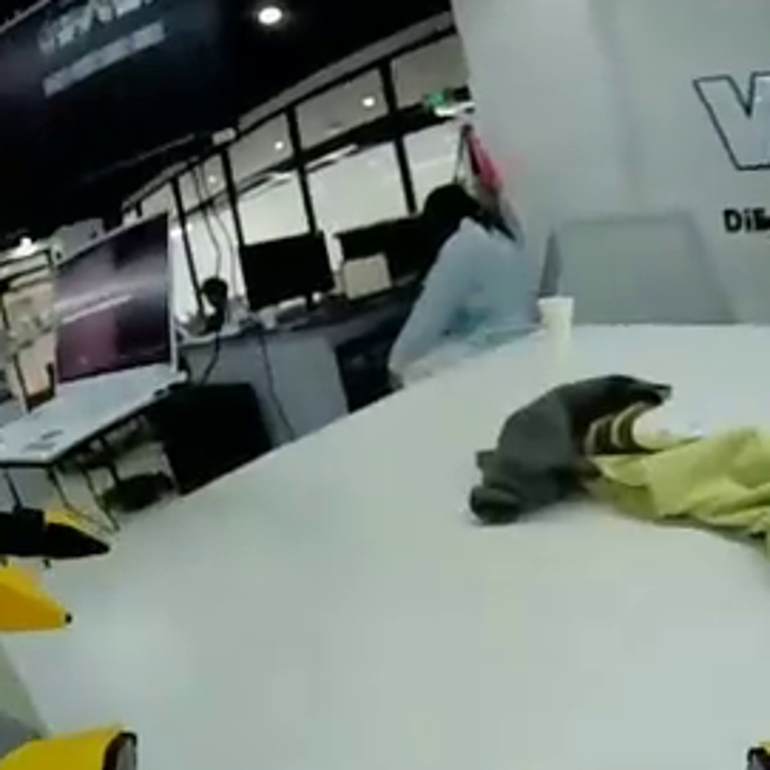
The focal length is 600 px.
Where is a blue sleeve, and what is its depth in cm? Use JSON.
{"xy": [447, 285], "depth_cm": 220.9}
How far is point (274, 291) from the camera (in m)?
2.912
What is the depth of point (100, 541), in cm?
35.3
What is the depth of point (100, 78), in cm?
59.0
